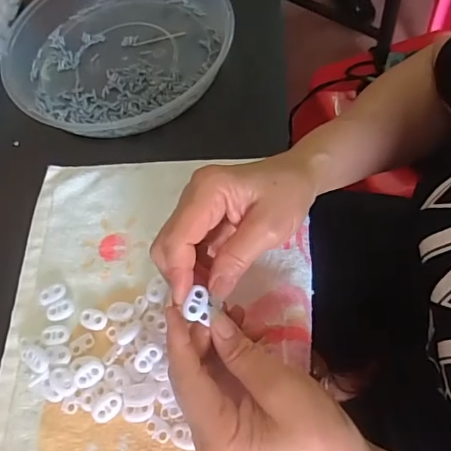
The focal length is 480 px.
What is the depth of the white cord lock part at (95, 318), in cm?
36.5
